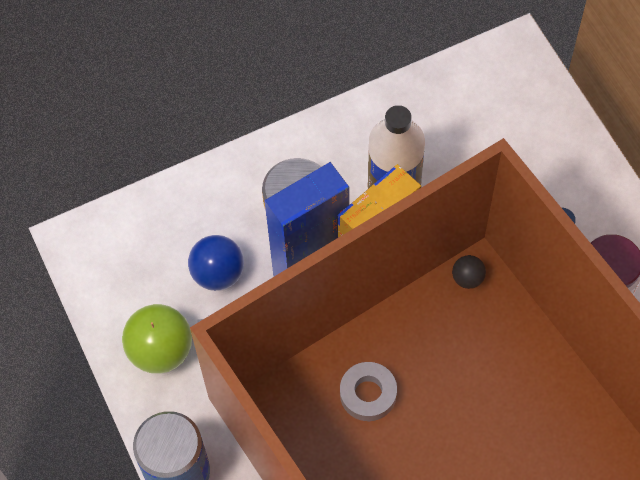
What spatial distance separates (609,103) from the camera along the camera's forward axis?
2.046 m

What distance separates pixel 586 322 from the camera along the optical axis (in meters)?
1.613

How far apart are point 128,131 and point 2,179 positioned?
262 mm

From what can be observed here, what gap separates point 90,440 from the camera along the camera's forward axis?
258.5 cm

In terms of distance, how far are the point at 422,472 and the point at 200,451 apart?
0.263 meters

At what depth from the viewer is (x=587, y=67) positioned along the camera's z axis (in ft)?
6.776

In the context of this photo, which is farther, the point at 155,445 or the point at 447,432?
the point at 447,432

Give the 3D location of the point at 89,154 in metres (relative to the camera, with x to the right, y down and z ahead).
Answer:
(-0.453, -0.168, 2.837)

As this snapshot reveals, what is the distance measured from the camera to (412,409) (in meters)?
1.669

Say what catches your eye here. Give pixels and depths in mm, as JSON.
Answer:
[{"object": "ball", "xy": [215, 262], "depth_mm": 1687}]

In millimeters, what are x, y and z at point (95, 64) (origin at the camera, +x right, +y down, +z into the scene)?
(-455, -356, 2926)

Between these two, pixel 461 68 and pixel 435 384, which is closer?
pixel 435 384

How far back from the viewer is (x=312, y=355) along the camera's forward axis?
5.577 feet

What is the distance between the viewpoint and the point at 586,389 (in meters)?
1.676

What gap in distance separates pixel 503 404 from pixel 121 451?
1.084 metres

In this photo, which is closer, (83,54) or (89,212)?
(89,212)

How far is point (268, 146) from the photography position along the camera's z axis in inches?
71.88

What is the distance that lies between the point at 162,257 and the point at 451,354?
14.58 inches
